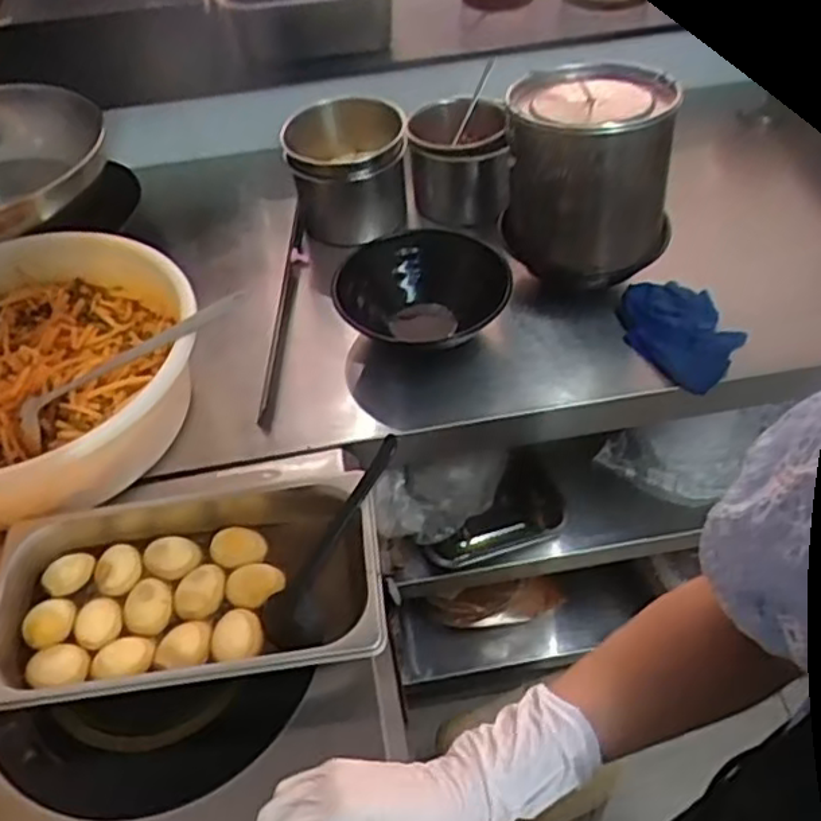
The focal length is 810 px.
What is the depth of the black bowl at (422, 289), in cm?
92.3
